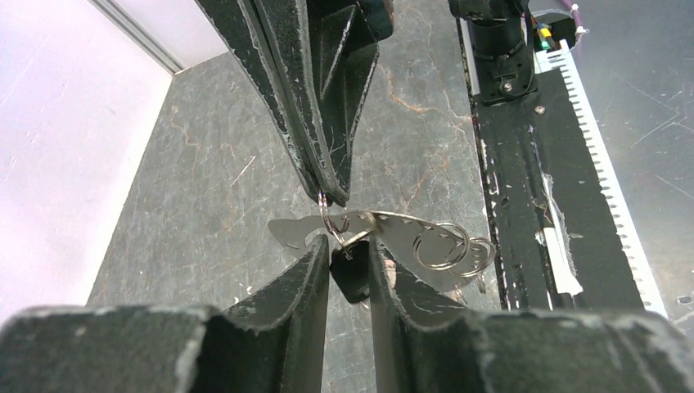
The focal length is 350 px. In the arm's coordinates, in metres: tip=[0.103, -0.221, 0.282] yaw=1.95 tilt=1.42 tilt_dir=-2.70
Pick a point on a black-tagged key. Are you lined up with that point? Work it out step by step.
Black-tagged key: at (348, 269)
Where the gripper would land if lowered vertically: (347, 241)
Offset right in the picture ~ -0.001 m
Offset up in the picture ~ -0.011 m
Picture right, in the arm's axes = (cos(yaw), sin(yaw)) = (cos(1.95), sin(1.95)) = (-0.370, 0.929)
Picture up, in the arm's axes = (-sin(yaw), cos(yaw)) = (-0.929, -0.370)
Move = offset right * picture right + offset up * picture up = -0.001 * (-0.370, 0.929) + (-0.011) * (-0.929, -0.370) = (0.011, 0.003) m
New position = tip + move = (0.103, -0.221) + (0.011, 0.003) = (0.114, -0.218) m
Length of the move = sqrt(0.011**2 + 0.003**2) = 0.011 m
Lined up (within 0.02 m)? 0.011 < 0.02, so yes
